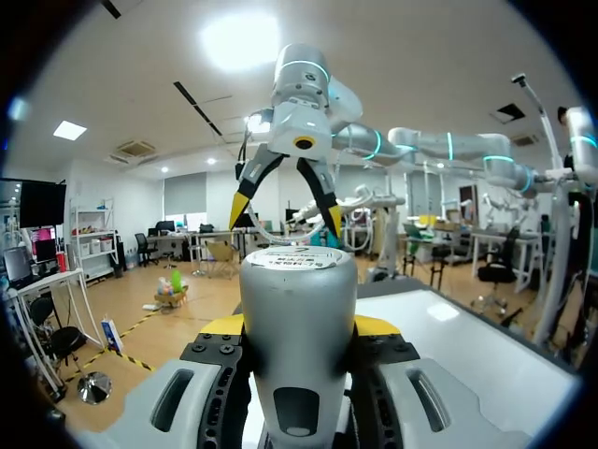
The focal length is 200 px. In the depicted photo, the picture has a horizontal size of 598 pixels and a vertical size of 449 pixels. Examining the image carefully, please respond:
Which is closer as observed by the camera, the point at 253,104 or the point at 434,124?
the point at 253,104

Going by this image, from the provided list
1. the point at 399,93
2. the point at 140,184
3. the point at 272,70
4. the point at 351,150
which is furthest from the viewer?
the point at 140,184

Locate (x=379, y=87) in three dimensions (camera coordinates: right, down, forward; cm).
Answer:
(95.6, -181.6, 187.2)

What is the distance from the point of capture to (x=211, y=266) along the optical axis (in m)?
3.95

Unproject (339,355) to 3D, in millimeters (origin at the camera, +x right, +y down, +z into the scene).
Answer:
(15, 54, 73)

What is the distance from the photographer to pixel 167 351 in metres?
1.14

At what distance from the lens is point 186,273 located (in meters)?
3.48

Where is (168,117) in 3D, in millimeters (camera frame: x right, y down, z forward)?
(-2006, -1694, 2058)

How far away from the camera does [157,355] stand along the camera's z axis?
1035 millimetres

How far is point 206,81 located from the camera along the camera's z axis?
1562mm

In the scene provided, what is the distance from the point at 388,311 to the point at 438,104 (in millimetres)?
3029

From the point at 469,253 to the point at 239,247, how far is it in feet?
18.25

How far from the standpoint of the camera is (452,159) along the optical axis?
1.762 ft

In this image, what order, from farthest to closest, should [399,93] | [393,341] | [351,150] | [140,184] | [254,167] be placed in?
[140,184] > [399,93] > [351,150] > [254,167] > [393,341]

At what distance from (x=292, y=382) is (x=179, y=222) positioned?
5840 mm

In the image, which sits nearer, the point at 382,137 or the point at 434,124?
the point at 382,137

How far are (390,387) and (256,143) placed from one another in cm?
415.0

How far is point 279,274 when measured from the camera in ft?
0.22

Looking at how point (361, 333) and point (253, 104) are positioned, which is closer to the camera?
point (361, 333)

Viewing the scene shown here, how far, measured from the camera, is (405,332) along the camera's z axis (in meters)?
0.37

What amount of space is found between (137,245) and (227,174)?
10.388 ft

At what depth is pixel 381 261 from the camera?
7.406ft

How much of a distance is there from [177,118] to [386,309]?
3.33 metres
